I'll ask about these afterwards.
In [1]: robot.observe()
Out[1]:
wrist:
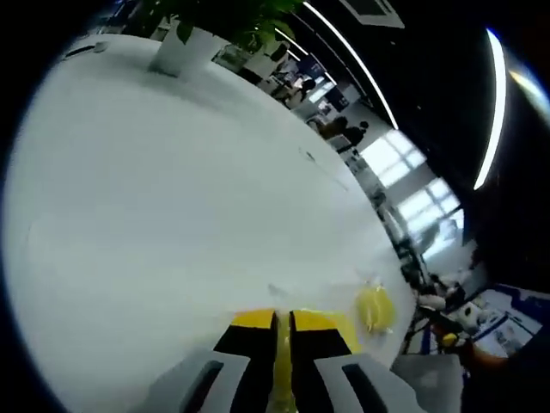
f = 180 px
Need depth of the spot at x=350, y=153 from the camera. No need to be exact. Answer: 3.87m
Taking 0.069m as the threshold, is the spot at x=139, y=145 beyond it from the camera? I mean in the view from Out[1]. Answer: Yes
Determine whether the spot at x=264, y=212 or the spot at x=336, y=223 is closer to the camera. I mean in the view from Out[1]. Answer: The spot at x=264, y=212
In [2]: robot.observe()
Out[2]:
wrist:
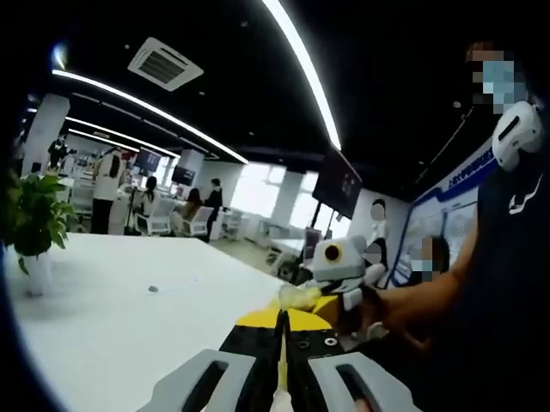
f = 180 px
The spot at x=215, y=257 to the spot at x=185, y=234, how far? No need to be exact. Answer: 2.09m
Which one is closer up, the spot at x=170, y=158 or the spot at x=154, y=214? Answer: The spot at x=154, y=214
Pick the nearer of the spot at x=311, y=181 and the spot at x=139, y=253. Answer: The spot at x=139, y=253
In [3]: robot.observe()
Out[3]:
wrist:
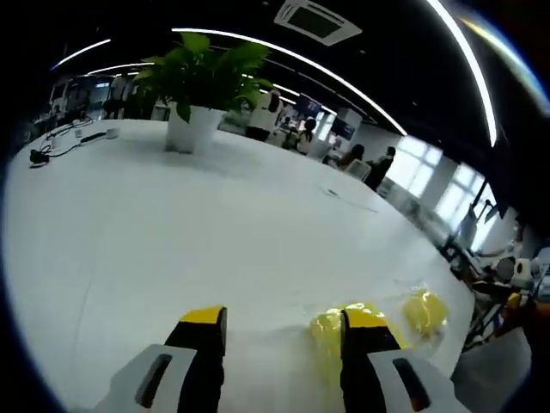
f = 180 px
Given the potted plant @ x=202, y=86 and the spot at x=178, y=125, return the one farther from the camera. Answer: The spot at x=178, y=125
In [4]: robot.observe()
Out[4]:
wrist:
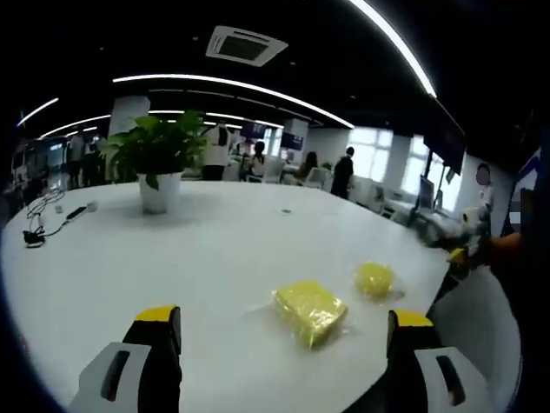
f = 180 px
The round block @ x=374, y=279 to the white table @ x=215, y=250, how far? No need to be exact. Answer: 0.33m
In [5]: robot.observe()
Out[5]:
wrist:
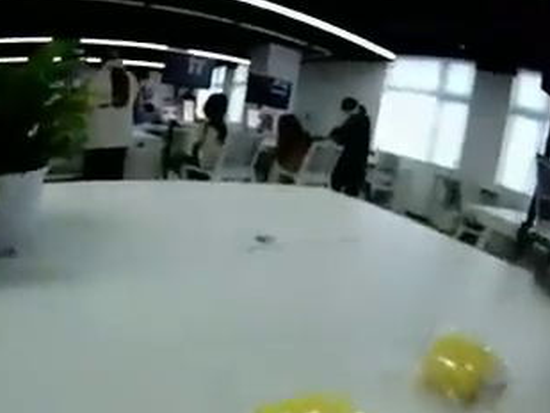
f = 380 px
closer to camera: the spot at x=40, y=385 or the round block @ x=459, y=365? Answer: The spot at x=40, y=385
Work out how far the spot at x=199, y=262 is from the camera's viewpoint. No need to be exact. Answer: 0.56m
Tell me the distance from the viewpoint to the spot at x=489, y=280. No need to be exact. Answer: 0.74m
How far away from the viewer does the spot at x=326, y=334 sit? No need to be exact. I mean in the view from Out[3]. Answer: 0.12m
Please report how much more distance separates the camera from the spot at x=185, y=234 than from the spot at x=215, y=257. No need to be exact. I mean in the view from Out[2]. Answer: 1.68m
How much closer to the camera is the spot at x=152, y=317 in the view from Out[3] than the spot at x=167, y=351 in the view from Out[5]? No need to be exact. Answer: 0.23m
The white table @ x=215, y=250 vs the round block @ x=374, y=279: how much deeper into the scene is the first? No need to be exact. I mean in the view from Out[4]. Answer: 0.08m
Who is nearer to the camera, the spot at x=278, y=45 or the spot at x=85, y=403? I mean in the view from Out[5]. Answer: The spot at x=85, y=403
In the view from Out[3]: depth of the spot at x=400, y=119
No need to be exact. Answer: 3.46m
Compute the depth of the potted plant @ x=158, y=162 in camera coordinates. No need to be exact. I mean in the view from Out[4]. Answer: 0.44m
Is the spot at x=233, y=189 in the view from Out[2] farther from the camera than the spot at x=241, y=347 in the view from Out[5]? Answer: Yes
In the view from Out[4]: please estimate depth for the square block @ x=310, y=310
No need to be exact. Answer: 0.20m
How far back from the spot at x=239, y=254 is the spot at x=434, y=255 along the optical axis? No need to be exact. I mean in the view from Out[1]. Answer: 2.76m
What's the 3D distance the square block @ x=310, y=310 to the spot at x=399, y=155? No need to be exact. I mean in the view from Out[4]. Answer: 4.93m
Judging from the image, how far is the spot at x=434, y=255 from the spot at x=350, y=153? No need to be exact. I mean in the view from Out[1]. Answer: 3.07m
